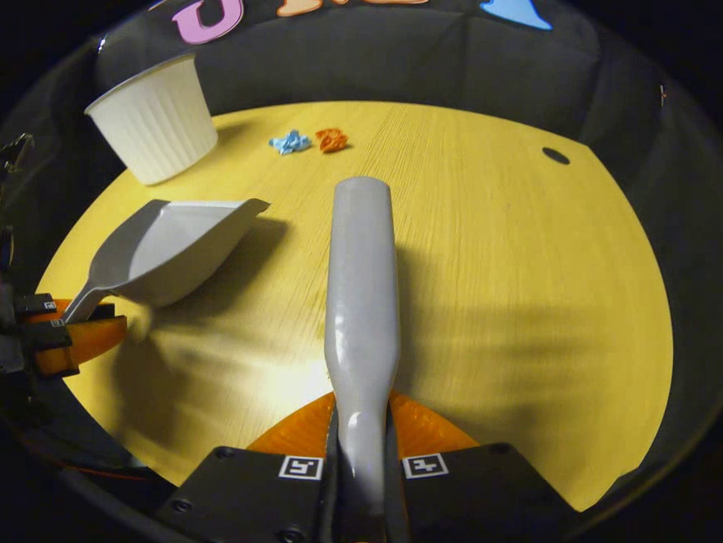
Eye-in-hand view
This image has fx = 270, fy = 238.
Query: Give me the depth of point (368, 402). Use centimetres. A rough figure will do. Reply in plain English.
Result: The camera sees point (368, 402) at a depth of 10 centimetres.
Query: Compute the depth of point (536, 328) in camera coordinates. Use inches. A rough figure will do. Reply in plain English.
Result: The depth of point (536, 328) is 7 inches.
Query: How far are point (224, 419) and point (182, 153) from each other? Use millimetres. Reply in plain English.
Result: The real-world distance between point (224, 419) and point (182, 153) is approximately 490 millimetres.
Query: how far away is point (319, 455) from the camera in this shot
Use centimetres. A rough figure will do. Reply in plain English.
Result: Seen from the camera, point (319, 455) lies at a depth of 8 centimetres.
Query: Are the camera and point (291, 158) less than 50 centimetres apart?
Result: yep
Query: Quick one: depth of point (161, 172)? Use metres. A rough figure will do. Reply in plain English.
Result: The range from the camera to point (161, 172) is 0.36 metres.
